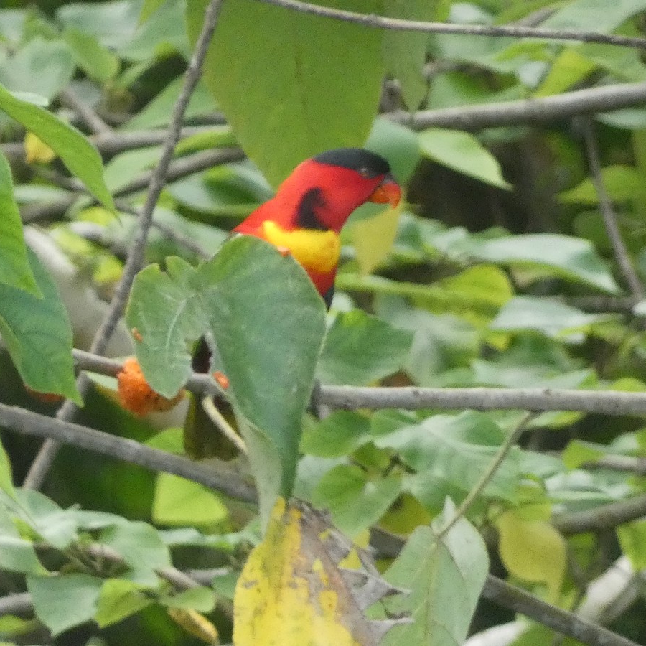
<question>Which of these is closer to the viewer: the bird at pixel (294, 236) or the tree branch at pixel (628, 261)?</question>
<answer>The bird.</answer>
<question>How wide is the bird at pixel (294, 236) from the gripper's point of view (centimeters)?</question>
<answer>7.4 centimeters.</answer>
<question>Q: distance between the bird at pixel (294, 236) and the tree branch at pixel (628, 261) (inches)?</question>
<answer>12.7 inches.</answer>
